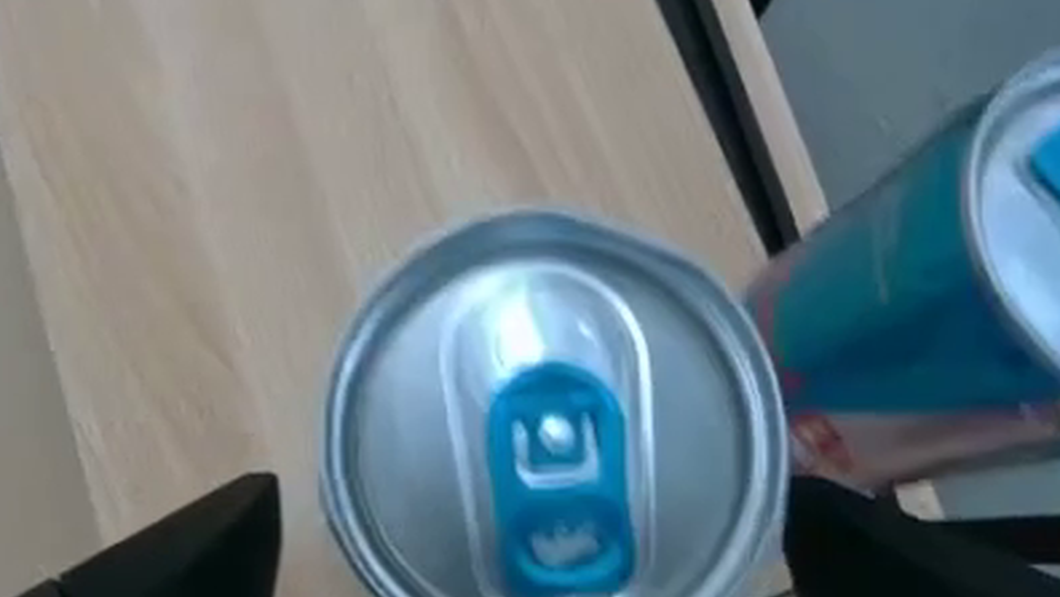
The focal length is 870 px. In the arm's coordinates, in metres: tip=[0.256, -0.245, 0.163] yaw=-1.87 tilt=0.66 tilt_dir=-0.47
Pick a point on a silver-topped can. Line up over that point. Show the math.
Silver-topped can: at (558, 432)
Spot straight below the gripper: (545, 512)
Offset right in the image ≈ 0.001 m
Offset up in the image ≈ 0.009 m
Image right, in the arm's axes = (cos(yaw), sin(yaw)) = (cos(-1.87), sin(-1.87)) = (-0.295, -0.956)
Image up, in the arm's axes = (-sin(yaw), cos(yaw)) = (0.956, -0.295)
Move = offset right × image right + offset up × image up = 0.001 × (-0.295, -0.956) + 0.009 × (0.956, -0.295) = (0.008, -0.004) m
Goal = tip + move = (0.256, -0.245) + (0.008, -0.004) = (0.264, -0.249) m
Length of the move = √(0.008² + (-0.004)²) = 0.009 m
Lined up before moving (within 0.02 m)? 0.009 < 0.02, so yes
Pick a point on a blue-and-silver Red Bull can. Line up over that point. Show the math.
Blue-and-silver Red Bull can: at (1039, 306)
Spot straight below the gripper: (545, 512)
Offset right in the image ≈ 0.062 m
Offset up in the image ≈ 0.025 m
Image right, in the arm's axes = (cos(yaw), sin(yaw)) = (cos(-1.87), sin(-1.87)) = (-0.295, -0.956)
Image up, in the arm's axes = (-sin(yaw), cos(yaw)) = (0.956, -0.295)
Move = offset right × image right + offset up × image up = 0.062 × (-0.295, -0.956) + 0.025 × (0.956, -0.295) = (0.006, -0.067) m
Goal = tip + move = (0.256, -0.245) + (0.006, -0.067) = (0.262, -0.312) m
Length of the move = √(0.006² + (-0.067)²) = 0.067 m
Lined up before moving (within 0.02 m)? 0.067 ≥ 0.02, so no
